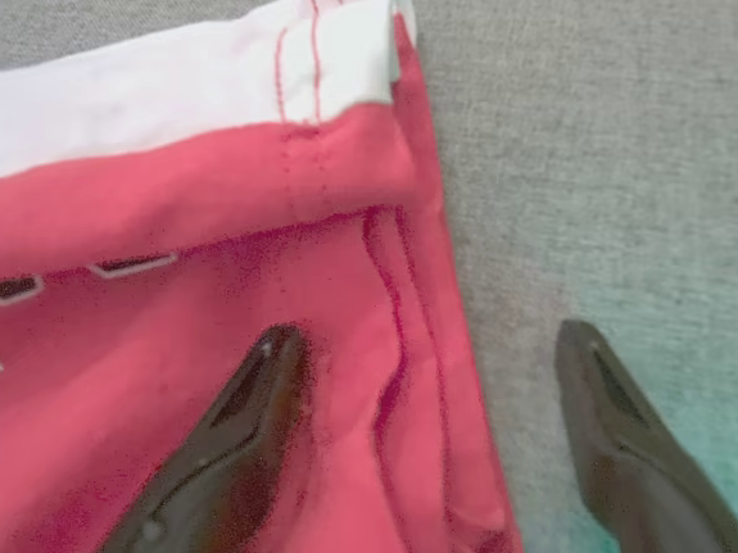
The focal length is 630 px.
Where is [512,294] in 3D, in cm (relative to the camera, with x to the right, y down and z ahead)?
(2.9, 0.4, 12.5)

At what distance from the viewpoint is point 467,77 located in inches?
6.04

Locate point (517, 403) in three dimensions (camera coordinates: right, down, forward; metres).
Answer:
(0.027, 0.023, 0.116)

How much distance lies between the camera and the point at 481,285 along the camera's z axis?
127 mm

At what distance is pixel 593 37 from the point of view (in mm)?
155

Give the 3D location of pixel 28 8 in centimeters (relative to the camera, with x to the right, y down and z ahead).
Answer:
(-10.3, -8.1, 19.5)

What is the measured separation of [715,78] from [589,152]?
0.04 metres

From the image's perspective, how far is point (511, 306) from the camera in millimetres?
124

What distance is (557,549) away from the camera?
105 mm

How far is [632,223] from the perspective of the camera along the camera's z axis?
12.9cm

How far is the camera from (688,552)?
2.77 inches

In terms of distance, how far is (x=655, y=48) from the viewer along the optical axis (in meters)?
0.15

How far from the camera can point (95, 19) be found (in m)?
0.19
